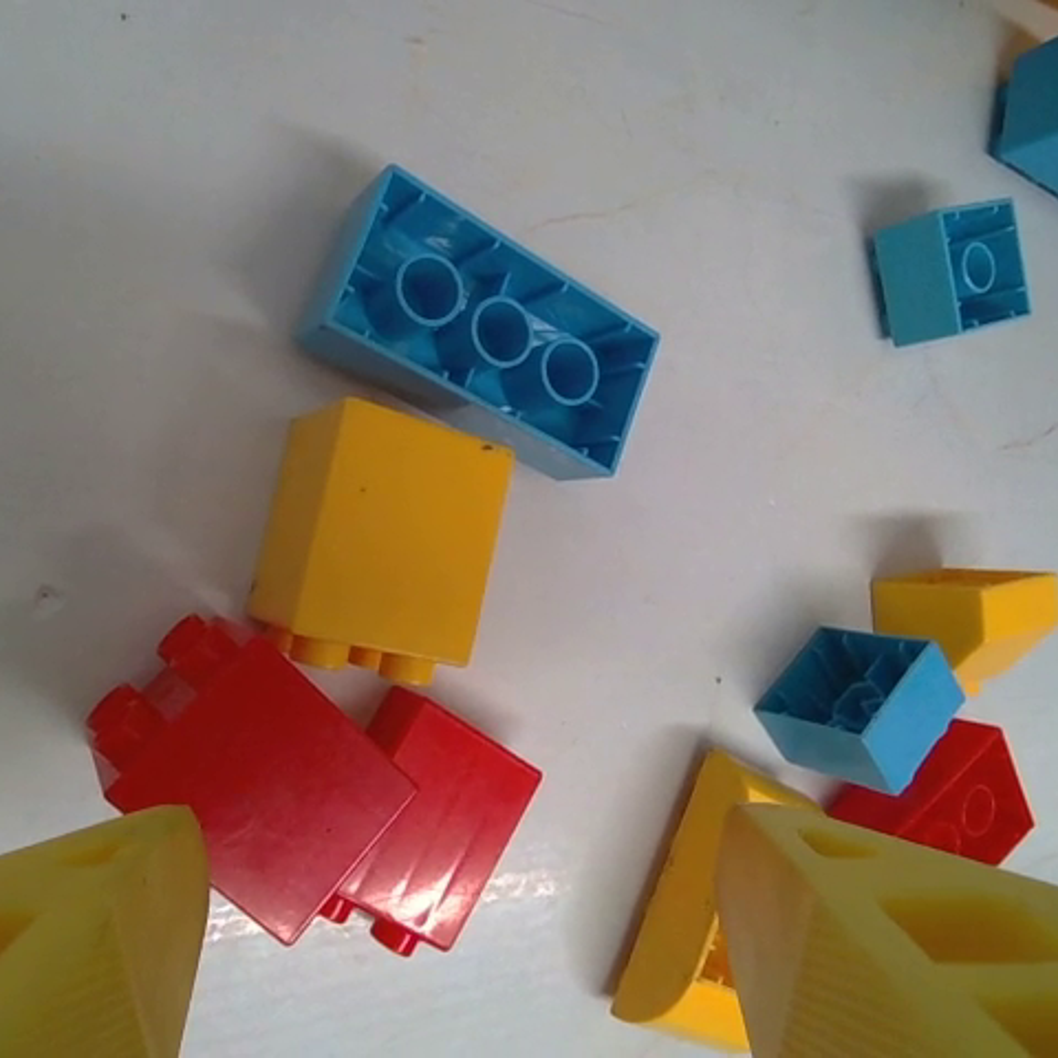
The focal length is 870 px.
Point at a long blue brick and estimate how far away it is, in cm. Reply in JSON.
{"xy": [479, 325], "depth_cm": 16.4}
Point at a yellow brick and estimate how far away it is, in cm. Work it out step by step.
Pixel: (384, 534)
Endpoints: (351, 664), (408, 415)
Size in the image = √((408 - 351)² + (664 - 415)²) = 255 px
Real size ≈ 4.4 cm
Depth = focal length · real size / size in the image = 870 · 4.4 / 255 = 15.0 cm
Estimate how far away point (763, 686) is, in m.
0.217
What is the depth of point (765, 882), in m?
0.080
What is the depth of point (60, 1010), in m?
0.063
